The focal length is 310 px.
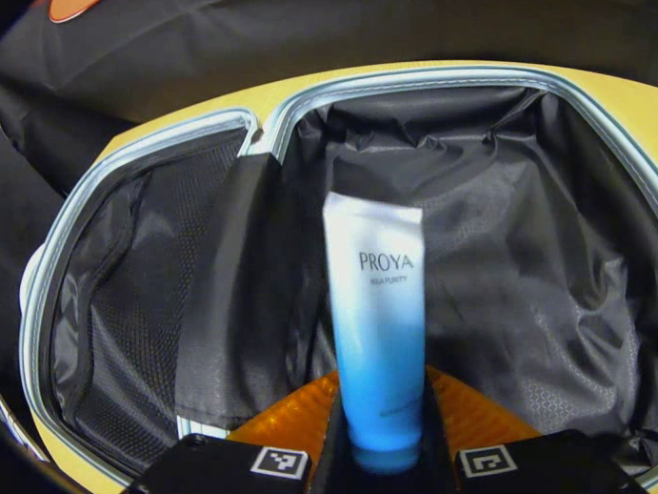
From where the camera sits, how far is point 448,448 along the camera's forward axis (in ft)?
0.210

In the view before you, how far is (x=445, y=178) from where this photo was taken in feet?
0.621

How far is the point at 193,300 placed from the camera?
0.393 feet

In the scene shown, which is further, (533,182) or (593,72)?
(593,72)

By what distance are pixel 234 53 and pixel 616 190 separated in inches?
17.46

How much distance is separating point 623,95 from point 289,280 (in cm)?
50.2

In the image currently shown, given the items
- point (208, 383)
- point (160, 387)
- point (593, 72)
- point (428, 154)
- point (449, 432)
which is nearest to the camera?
point (449, 432)

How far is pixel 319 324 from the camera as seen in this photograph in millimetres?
149

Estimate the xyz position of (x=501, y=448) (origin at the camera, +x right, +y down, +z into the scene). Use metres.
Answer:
(0.042, 0.062, 0.053)

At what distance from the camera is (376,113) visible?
0.667ft

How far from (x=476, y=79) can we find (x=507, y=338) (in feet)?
0.672

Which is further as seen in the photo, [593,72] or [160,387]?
[593,72]

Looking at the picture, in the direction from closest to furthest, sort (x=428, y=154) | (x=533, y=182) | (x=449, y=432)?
(x=449, y=432) → (x=533, y=182) → (x=428, y=154)

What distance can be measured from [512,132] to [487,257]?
134 millimetres

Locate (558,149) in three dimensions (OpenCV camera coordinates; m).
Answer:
(0.164, -0.084, 0.163)

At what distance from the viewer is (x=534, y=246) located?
0.489 ft

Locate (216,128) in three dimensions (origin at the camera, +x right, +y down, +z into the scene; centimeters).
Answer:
(-9.4, -10.4, 21.2)

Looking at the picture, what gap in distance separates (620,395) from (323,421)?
15.8 cm

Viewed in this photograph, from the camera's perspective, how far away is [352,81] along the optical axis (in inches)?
7.45

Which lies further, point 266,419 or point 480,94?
point 480,94

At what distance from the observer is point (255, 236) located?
137mm

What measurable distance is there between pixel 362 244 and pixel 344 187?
5.27 inches

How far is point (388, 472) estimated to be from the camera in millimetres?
78
